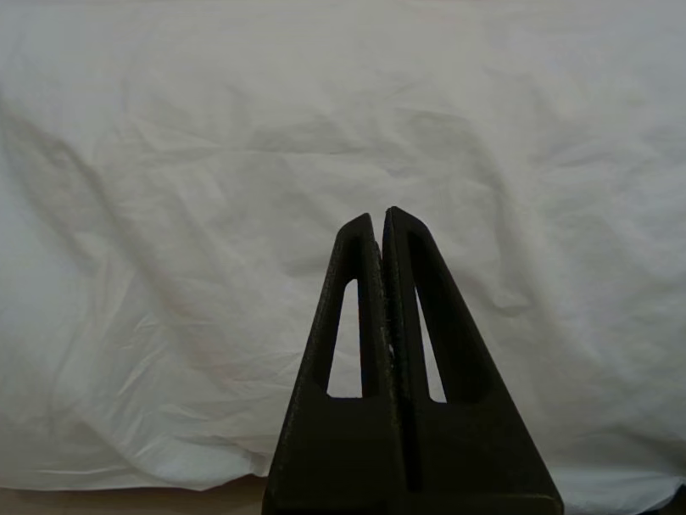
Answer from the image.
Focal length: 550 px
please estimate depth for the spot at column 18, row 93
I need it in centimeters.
44.5
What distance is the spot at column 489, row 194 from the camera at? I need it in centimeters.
40.4
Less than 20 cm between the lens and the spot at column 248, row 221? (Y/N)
N
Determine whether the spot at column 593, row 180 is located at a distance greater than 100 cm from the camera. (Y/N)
N
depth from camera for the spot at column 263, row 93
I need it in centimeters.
42.5
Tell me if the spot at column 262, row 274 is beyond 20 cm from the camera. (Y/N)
Y
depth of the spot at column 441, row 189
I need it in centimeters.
40.7
